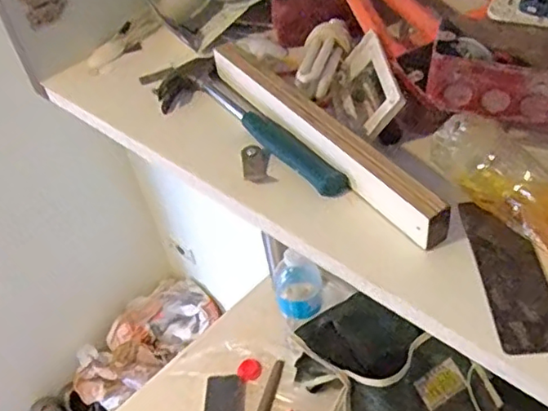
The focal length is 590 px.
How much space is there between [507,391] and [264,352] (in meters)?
0.42

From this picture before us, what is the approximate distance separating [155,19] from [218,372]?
62.8 cm

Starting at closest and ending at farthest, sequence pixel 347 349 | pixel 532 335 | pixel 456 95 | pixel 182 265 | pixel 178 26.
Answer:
1. pixel 532 335
2. pixel 456 95
3. pixel 178 26
4. pixel 347 349
5. pixel 182 265

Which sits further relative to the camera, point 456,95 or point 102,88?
point 102,88

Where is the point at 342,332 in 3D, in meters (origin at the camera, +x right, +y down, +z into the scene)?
(0.108, 0.200, 0.925)

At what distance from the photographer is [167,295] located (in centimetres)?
188.3

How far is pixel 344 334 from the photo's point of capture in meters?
0.92

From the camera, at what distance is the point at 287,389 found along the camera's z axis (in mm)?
1030

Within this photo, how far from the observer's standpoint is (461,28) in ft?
1.48

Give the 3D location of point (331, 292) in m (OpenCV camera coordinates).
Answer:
(0.117, 0.176, 1.187)

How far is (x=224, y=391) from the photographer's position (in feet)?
3.38

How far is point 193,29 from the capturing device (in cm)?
69.3

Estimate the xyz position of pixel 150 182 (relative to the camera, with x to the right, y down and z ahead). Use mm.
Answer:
(-356, -67, 1720)

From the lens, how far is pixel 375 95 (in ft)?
1.77

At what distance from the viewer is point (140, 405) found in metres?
1.03

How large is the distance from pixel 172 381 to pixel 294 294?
0.27m

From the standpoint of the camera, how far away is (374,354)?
0.91 metres

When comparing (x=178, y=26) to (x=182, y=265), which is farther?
(x=182, y=265)

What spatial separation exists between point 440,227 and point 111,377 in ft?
5.38

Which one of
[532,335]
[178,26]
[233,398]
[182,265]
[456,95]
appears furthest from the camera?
[182,265]

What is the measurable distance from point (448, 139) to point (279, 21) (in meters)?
0.28

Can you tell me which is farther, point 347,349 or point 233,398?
point 233,398

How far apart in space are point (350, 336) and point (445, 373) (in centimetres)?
15.4
